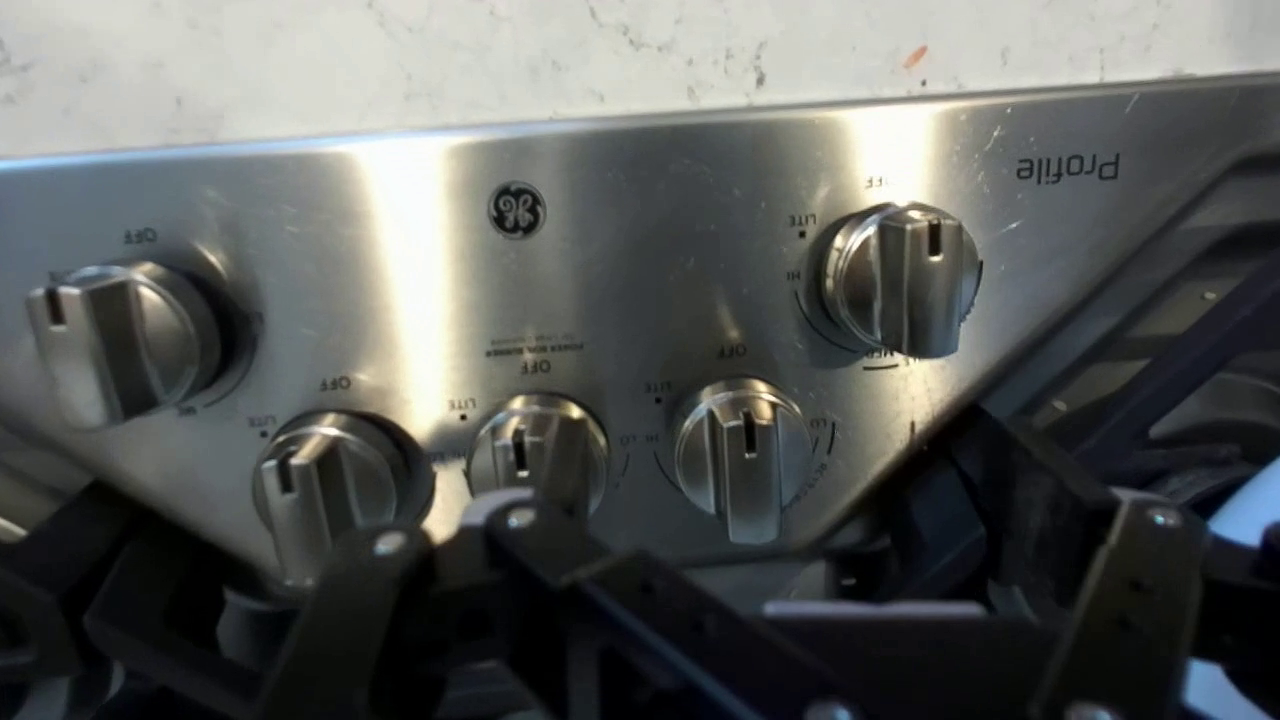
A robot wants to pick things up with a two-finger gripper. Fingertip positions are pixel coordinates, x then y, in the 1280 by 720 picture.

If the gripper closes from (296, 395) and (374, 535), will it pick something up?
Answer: Yes

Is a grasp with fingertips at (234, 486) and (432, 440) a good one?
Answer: Yes

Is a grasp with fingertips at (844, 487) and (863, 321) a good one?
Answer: No

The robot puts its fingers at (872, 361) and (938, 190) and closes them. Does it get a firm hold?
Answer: Yes

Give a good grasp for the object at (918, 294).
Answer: [[837, 366], [938, 176]]

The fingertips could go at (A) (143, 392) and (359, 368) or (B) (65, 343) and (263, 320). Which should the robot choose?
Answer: B

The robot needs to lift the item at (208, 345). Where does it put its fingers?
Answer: [[117, 213], [191, 432]]

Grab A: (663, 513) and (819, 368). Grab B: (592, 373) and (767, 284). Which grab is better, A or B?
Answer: A

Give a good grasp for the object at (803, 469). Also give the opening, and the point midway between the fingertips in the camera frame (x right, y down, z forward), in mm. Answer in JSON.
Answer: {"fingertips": [[641, 476], [827, 393]], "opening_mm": 63, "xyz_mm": [27, 23, 228]}

